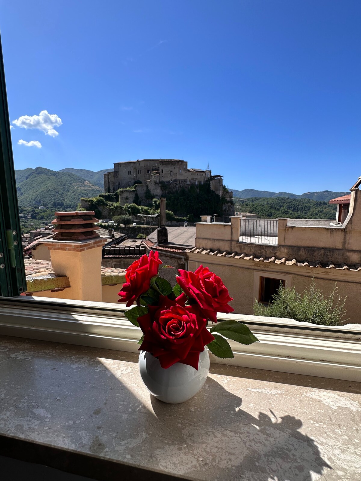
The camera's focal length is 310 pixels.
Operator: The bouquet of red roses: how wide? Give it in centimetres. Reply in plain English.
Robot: Probably around 23.3 cm.
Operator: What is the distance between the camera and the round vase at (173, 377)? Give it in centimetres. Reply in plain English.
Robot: 53.3 cm or so.
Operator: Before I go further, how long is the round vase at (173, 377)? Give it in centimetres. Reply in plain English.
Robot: About 11.4 cm, I think.
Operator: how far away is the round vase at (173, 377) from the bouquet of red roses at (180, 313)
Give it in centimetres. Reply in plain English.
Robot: About 12.4 cm, straight-line.
